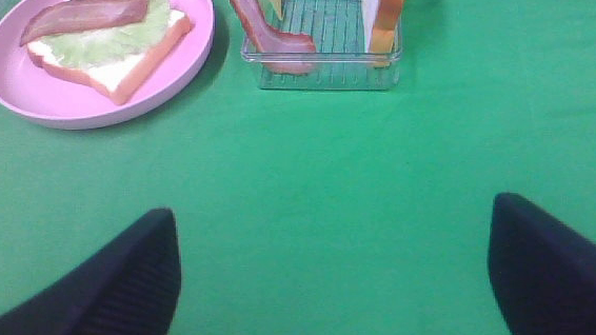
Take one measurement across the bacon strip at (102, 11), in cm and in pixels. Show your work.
Physical span ≈ 12.0 cm
Opposite edges: (25, 27), (148, 2)
Span in the image = √((148 - 25)² + (27 - 2)²) = 126 px
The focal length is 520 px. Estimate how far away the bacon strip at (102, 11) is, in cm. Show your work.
Distance = focal length × physical span / span in the image = 520 × 12.0 / 126 = 49.5 cm
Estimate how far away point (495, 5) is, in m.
0.52
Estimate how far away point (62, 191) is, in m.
0.41
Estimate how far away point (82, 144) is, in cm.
44.0
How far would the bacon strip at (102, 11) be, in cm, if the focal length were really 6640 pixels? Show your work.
Distance = focal length × physical span / span in the image = 6640 × 12.0 / 126 = 632.4 cm
